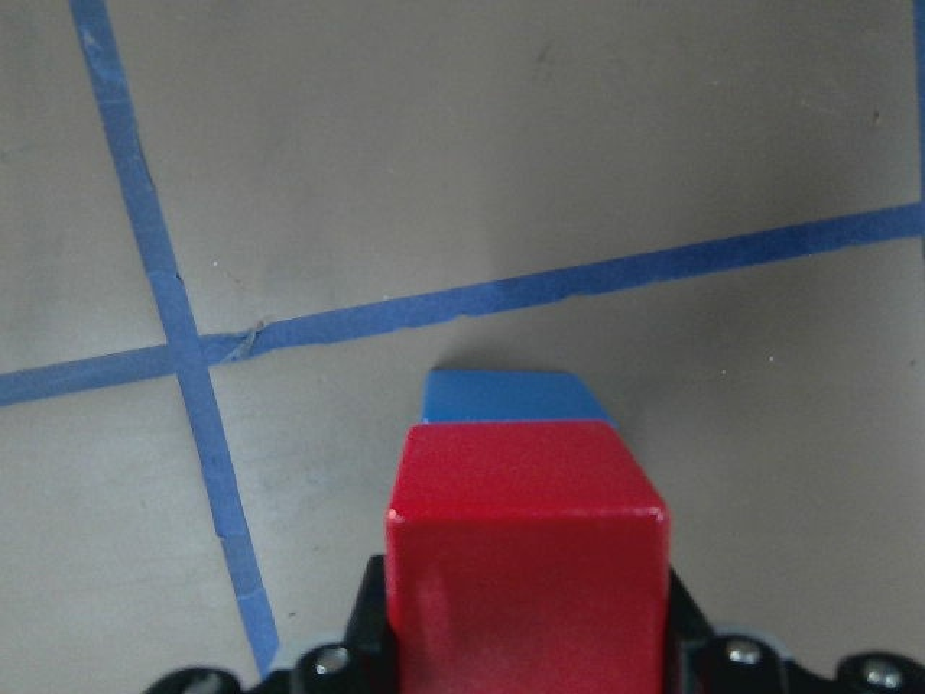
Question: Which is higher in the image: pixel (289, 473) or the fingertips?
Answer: pixel (289, 473)

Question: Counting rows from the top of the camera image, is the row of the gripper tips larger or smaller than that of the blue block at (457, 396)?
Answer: larger

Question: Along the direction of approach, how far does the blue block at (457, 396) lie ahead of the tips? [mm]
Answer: 33 mm

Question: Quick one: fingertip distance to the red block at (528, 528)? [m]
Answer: 0.044 m

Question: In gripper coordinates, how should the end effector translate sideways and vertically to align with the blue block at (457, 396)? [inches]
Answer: left: 0.6 in, up: 1.6 in

